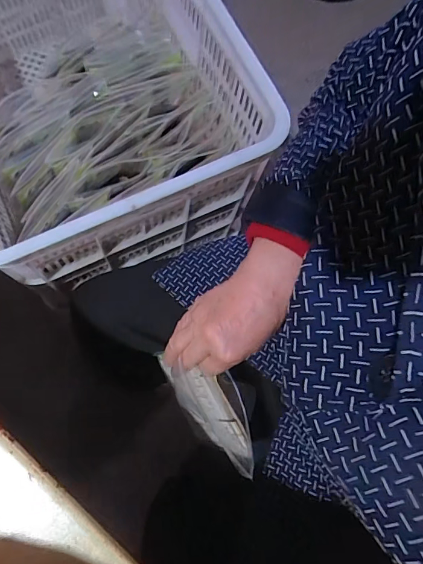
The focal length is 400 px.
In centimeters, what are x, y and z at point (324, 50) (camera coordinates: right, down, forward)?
(38.0, -80.3, 149.0)

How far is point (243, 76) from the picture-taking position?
534 millimetres

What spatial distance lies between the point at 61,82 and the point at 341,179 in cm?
55.7

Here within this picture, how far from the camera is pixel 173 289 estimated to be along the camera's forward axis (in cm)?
53.6

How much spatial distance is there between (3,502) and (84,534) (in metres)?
0.07

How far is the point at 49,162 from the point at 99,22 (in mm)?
313

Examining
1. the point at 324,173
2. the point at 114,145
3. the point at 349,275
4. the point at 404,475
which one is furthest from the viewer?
the point at 114,145

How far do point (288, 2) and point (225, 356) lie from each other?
4.112ft

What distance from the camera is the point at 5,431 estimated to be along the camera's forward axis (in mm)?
299

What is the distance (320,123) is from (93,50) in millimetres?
463

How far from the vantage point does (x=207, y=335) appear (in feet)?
1.22

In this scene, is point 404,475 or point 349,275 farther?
point 349,275

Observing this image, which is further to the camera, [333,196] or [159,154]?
[159,154]

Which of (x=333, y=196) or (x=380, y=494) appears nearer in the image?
(x=380, y=494)

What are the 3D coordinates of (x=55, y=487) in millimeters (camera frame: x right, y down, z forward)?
(-123, 162, 294)

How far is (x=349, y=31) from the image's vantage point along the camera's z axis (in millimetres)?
1485

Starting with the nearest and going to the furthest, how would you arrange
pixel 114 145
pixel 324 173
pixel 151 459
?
pixel 324 173 → pixel 114 145 → pixel 151 459

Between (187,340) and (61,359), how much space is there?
68.4cm

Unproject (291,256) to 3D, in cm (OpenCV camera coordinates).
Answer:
(7.0, -2.2, 37.5)

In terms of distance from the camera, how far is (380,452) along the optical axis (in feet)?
0.75

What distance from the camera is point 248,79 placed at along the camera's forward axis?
1.754 ft

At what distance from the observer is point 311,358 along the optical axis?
0.27 m

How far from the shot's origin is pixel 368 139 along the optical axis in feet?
0.89
